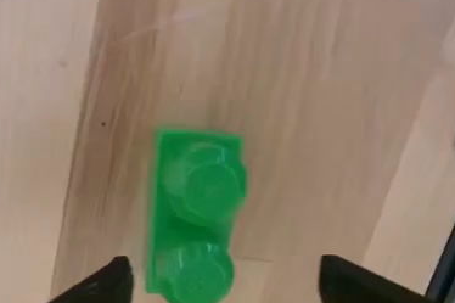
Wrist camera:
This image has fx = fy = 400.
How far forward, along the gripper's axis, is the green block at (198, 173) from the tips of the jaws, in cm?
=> 1.8 cm
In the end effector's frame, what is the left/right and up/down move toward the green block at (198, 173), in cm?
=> left: 0.7 cm, up: 2.4 cm
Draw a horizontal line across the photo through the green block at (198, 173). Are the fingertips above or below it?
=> below
